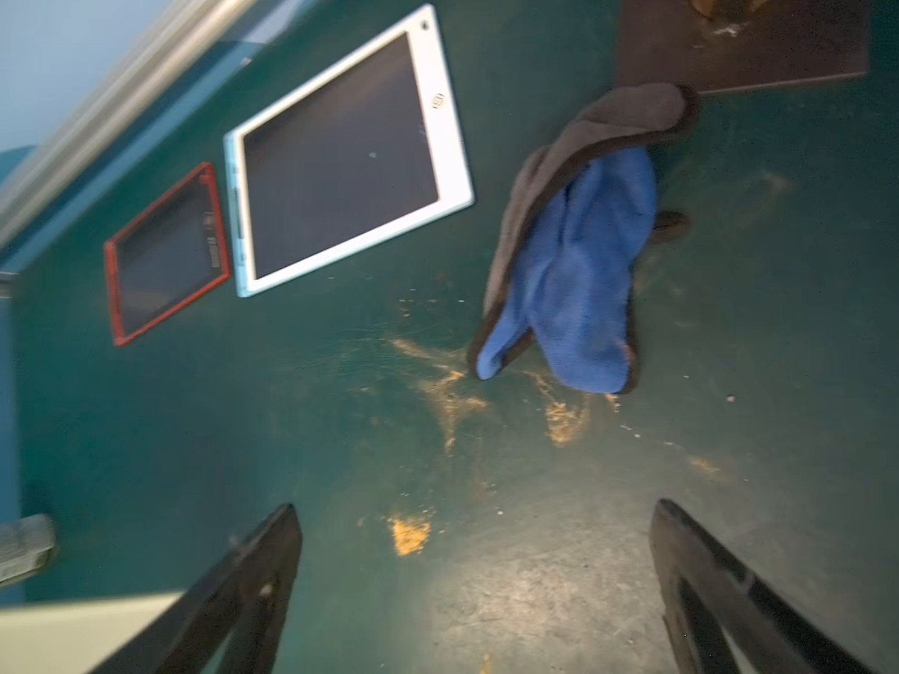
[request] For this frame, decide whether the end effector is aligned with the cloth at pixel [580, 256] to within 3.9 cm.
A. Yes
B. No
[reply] B
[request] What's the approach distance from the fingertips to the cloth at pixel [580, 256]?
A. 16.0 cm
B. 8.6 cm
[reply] A
